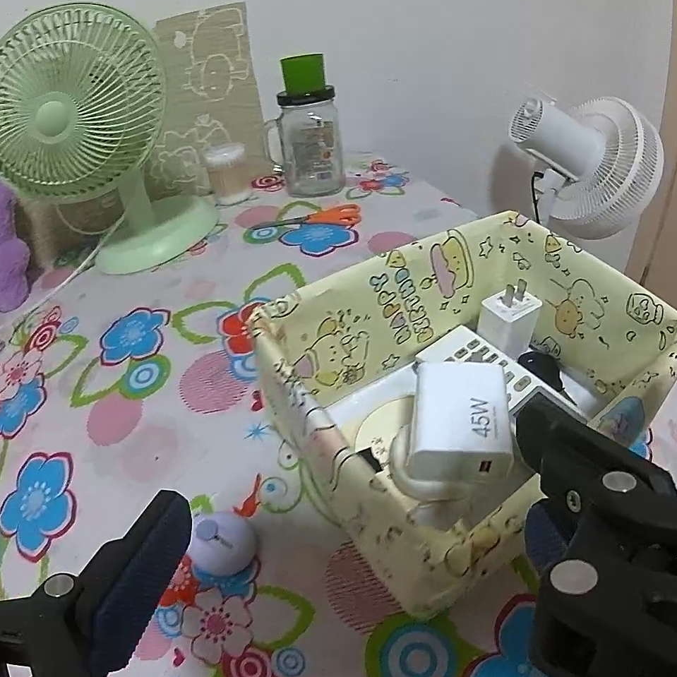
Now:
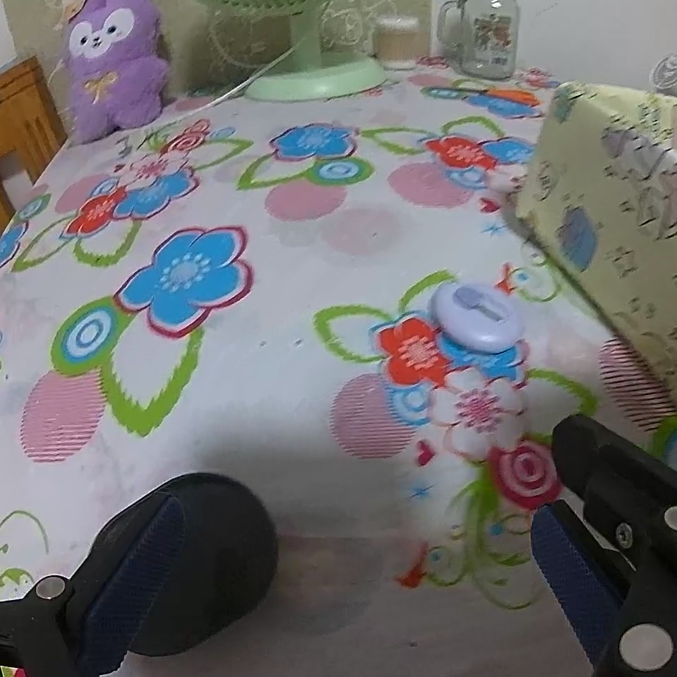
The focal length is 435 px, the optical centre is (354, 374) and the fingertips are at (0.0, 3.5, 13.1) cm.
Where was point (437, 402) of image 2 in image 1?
[185, 619]
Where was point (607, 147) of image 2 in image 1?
[281, 393]
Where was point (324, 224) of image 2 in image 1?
[124, 448]
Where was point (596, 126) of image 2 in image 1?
[270, 372]
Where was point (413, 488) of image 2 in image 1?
out of view
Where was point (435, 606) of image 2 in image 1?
out of view
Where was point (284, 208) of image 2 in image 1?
[99, 431]
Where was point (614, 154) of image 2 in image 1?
[285, 403]
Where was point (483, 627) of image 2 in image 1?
out of view
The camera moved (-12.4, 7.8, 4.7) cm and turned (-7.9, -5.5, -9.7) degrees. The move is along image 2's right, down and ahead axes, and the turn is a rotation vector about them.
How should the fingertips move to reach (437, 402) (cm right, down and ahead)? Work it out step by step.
In image 1: (185, 619)
Lens distortion: too large to triangulate
Estimated depth: about 17.6 cm
Right of the camera = (x - centre x) * depth / focal length = (437 - 354) * 17.6 / 435 = 3.4 cm
Down from the camera = (y - centre y) * depth / focal length = (402 - 374) * 17.6 / 435 = 1.1 cm
From the fingertips = (right, down, depth) - fingertips = (3.4, 1.1, 17.6) - (0.0, 3.5, 13.1) = (3.4, -2.4, 4.5) cm
Would the fingertips close on that exact spot? no
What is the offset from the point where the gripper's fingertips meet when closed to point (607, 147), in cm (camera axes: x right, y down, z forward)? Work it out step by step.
In image 1: (281, 393)
Lens distortion: too large to triangulate
Estimated depth: about 14.8 cm
Right of the camera: about 11.1 cm
Down from the camera: about -10.0 cm
From the fingertips = (right, down, depth) - fingertips = (11.1, -10.0, 14.8) - (0.0, 3.5, 13.1) = (11.1, -13.5, 1.7) cm
Would the fingertips close on that exact spot? no
